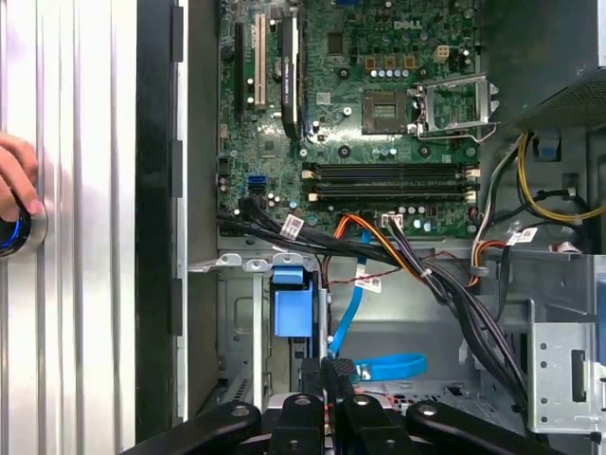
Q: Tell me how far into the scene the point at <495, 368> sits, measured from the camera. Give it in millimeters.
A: 241mm
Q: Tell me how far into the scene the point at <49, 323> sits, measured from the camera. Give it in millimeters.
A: 386mm
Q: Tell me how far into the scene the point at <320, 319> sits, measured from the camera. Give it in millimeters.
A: 227mm
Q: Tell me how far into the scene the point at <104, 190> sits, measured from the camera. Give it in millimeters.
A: 386mm
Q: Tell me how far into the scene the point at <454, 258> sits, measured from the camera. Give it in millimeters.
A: 359mm
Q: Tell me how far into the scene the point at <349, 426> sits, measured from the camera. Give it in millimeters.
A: 101mm
